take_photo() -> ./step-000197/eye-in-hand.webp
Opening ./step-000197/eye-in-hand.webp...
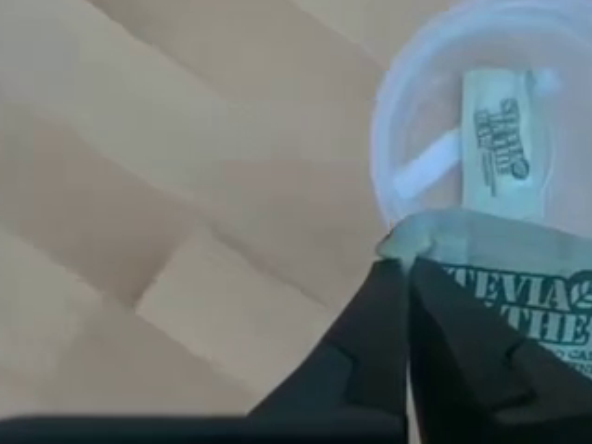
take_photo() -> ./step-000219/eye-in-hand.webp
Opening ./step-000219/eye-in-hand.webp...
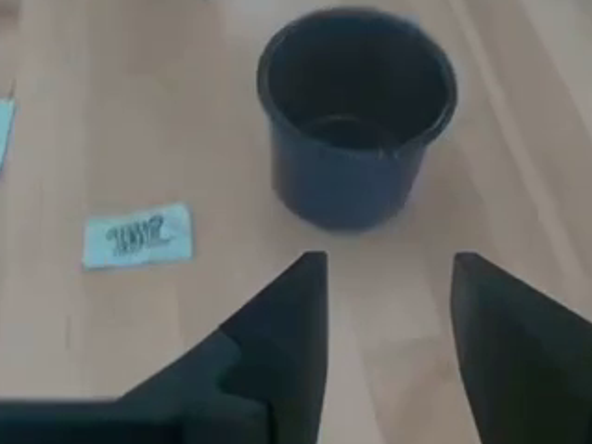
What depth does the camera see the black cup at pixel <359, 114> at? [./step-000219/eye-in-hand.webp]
Maybe 37.0 cm.
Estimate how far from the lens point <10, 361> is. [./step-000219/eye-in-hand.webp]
About 31.8 cm.
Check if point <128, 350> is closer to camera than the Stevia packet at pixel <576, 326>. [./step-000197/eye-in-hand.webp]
no
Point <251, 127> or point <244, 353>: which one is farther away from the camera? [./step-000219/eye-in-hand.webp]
Point <251, 127> is further away.
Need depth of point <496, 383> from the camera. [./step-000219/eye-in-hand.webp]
Close to 8.2 cm.
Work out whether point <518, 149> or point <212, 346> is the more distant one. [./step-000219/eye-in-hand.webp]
Point <518, 149> lies farther out.
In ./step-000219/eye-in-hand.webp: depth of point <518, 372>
That's 7.4 cm.
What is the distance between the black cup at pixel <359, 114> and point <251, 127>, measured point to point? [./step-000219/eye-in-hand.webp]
Close to 7.2 cm.
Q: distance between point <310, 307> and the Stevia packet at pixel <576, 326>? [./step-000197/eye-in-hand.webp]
Best guess: 14.6 cm.
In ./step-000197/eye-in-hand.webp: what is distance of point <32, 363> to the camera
25.0 cm or so.
